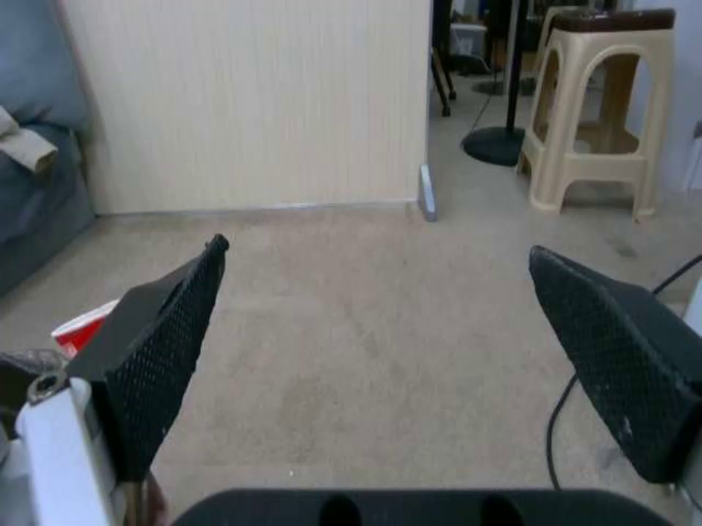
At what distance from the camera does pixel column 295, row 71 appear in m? 1.135 m.
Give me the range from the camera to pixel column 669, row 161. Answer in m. 1.296 m.
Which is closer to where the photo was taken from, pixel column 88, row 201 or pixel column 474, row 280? Pixel column 474, row 280.
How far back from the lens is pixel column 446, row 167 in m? 1.523 m.
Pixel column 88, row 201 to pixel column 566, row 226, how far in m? 1.610 m.
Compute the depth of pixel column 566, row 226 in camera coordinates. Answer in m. 1.119 m.
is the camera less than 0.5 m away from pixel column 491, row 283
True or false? False.
